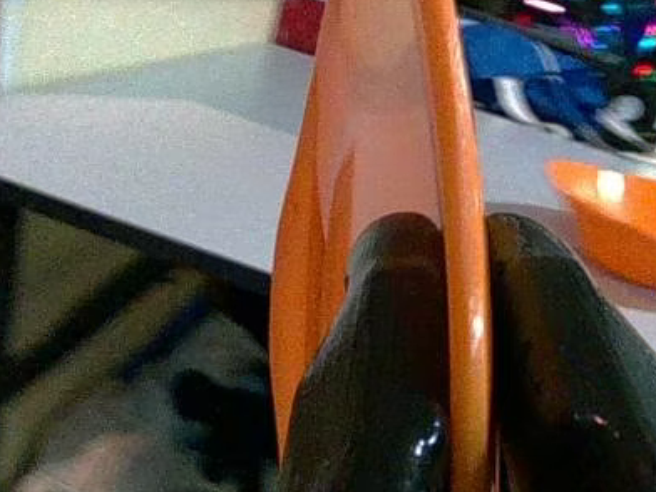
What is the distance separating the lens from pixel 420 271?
73 millimetres

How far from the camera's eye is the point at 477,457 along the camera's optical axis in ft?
0.203

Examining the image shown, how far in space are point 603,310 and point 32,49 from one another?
2.020ft

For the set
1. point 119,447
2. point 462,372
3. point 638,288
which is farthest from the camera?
point 119,447

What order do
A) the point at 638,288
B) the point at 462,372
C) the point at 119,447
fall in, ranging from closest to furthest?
1. the point at 462,372
2. the point at 638,288
3. the point at 119,447

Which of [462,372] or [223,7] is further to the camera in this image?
[223,7]

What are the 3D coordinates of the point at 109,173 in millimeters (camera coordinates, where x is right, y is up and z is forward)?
(-148, 50, 483)

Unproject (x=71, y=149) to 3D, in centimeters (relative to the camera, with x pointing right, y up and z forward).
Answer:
(-18.0, 6.9, 50.2)

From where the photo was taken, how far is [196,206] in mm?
465

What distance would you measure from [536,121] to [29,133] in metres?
0.805

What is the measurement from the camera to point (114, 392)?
37.07 inches

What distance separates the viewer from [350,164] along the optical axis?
16.0 centimetres

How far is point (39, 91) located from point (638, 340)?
61.4 cm

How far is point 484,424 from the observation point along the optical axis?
6.2 cm

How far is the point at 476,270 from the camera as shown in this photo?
0.066 m

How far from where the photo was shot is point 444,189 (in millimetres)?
70

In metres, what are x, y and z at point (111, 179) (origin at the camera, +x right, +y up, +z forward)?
(-0.144, 0.045, 0.473)

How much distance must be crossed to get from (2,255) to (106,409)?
0.432 metres

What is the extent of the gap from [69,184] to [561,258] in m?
0.427

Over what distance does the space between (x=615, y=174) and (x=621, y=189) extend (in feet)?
0.056

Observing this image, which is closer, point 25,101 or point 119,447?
point 25,101

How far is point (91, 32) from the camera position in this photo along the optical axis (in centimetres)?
65.6
